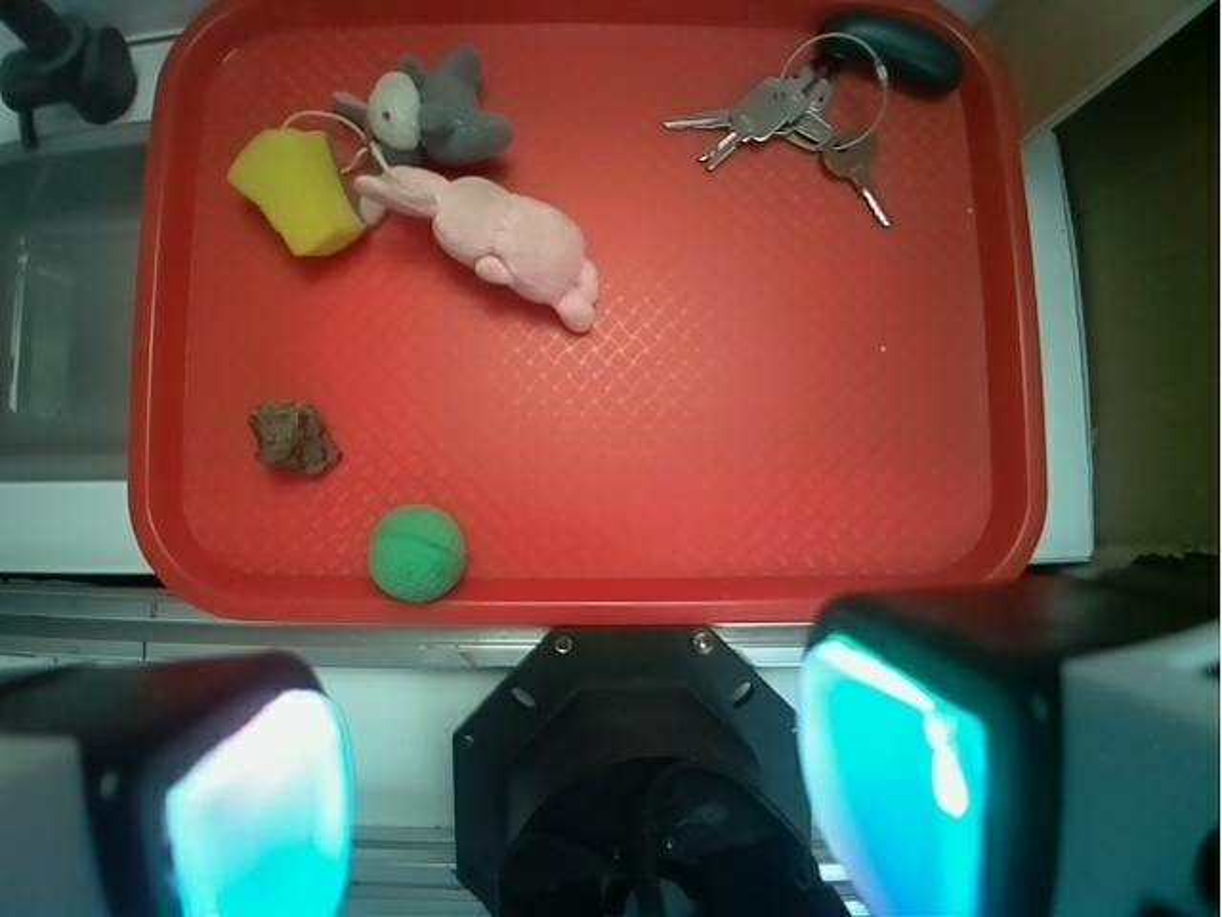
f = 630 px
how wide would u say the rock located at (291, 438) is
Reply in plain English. About 1 inch across.
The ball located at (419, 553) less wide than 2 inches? yes
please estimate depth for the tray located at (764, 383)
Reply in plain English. I'd say 11 inches.
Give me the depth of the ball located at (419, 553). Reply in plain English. I'd estimate 10 inches.
